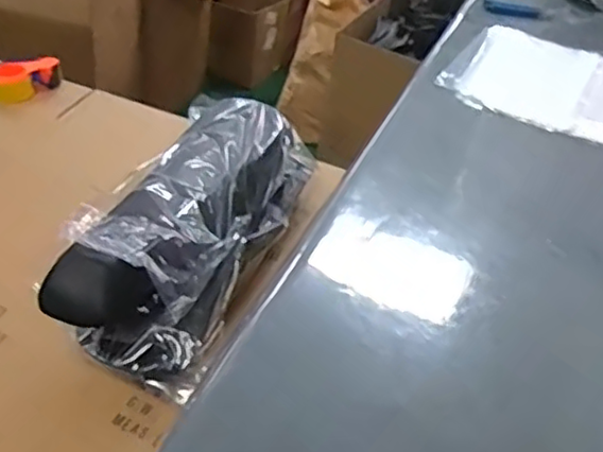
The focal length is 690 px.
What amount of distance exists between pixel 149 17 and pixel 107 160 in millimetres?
722

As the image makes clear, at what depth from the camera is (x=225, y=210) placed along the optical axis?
105.8cm

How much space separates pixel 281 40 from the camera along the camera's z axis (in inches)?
103.86

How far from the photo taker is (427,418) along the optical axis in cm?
73.8

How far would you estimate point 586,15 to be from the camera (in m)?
1.666

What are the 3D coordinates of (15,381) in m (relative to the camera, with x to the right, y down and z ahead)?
(-0.467, 0.254, 1.096)

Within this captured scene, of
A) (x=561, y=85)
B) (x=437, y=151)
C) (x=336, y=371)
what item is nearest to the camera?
(x=336, y=371)

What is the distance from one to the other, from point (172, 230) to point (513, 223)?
0.503 m

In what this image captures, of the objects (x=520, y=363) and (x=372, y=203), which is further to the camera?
(x=372, y=203)

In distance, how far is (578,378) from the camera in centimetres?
80.2

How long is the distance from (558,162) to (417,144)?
240mm

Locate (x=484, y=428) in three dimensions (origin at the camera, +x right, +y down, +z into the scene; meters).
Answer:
(0.192, 0.213, 0.735)

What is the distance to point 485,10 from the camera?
1.570 meters

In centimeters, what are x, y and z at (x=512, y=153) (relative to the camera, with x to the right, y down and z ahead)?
(34.4, -11.9, 114.7)

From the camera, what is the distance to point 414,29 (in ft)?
7.042

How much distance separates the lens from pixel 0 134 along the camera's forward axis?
1.534 meters

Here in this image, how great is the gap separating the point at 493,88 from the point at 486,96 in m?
0.030

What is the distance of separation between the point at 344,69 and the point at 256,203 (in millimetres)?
1094

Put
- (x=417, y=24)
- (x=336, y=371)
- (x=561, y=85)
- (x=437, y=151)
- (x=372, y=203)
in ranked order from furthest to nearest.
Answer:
(x=417, y=24)
(x=561, y=85)
(x=437, y=151)
(x=372, y=203)
(x=336, y=371)

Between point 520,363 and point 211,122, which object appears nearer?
point 520,363

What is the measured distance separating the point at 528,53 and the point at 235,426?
1.047 meters

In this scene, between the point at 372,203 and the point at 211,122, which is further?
the point at 211,122

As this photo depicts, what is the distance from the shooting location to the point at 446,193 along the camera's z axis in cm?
104.7
